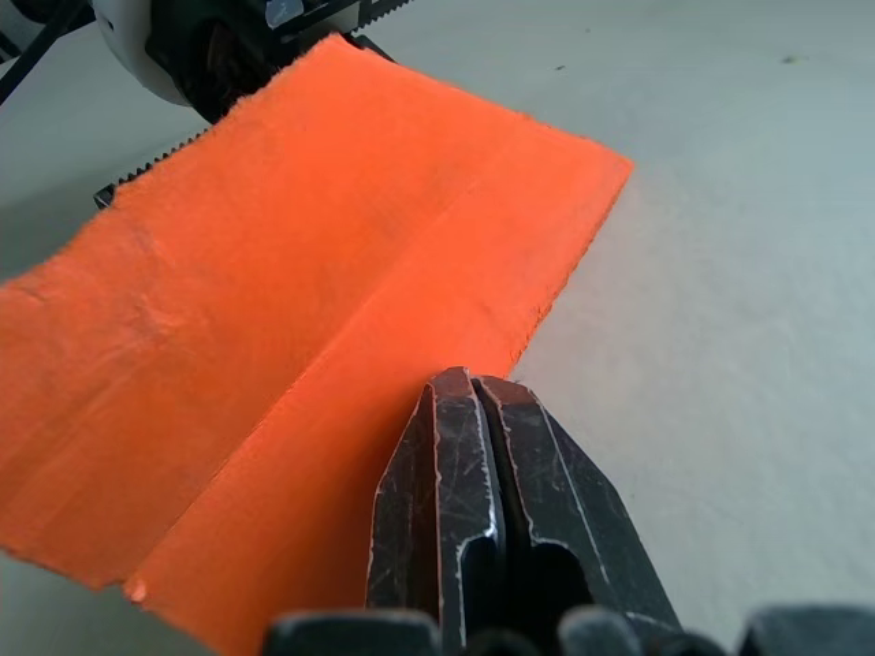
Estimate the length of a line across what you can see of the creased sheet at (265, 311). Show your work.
Physical size ≈ 13.2 cm
Edges: (89, 585), (420, 74)
Size in pixels = √((420 - 89)² + (585 - 74)²) = 609 px
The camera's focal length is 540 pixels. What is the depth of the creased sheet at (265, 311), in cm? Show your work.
Depth = focal length × physical size / size in pixels = 540 × 13.2 / 609 = 11.7 cm
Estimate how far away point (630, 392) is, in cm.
10.4
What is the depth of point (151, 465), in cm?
9.1
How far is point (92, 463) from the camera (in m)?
0.089
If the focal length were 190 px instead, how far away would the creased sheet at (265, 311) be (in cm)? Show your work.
Depth = focal length × physical size / size in pixels = 190 × 13.2 / 609 = 4.1 cm
